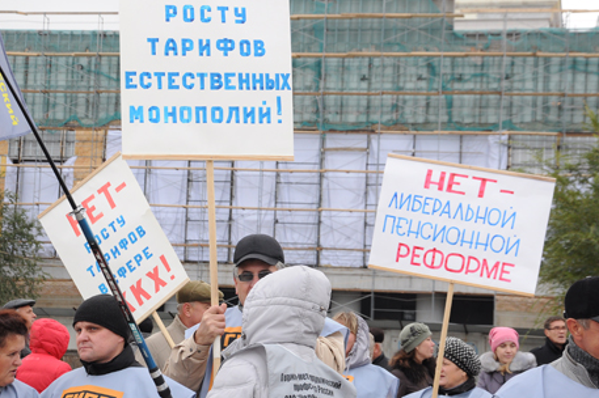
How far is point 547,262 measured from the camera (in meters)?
14.6

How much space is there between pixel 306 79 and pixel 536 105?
755 cm

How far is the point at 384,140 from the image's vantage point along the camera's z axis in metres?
28.5

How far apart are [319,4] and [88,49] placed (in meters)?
8.16

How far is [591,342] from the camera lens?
3.07m

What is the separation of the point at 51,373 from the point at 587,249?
1005cm

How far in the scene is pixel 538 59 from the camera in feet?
95.6

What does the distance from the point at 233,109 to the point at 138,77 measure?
42 centimetres

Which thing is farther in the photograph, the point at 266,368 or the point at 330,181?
the point at 330,181

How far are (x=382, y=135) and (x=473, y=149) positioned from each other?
297 cm

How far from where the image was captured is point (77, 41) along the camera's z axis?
1208 inches

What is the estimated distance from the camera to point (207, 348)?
329 cm

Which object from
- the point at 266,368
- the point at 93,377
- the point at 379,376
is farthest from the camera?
the point at 379,376

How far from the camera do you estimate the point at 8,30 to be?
3090 cm

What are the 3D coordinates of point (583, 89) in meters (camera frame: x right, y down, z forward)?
(9.22, -3.55, 28.91)

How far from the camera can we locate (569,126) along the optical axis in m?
28.8

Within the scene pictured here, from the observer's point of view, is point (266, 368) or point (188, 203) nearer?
point (266, 368)

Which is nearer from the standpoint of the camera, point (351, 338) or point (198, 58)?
point (198, 58)

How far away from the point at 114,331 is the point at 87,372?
0.20 meters

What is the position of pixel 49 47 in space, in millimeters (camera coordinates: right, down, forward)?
(-8793, -5319, 30733)

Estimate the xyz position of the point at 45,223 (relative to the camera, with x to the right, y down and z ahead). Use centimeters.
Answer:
(-156, 15, 536)

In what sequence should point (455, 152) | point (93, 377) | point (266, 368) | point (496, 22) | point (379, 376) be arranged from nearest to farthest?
point (266, 368), point (93, 377), point (379, 376), point (455, 152), point (496, 22)

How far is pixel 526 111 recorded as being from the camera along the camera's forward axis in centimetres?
2878
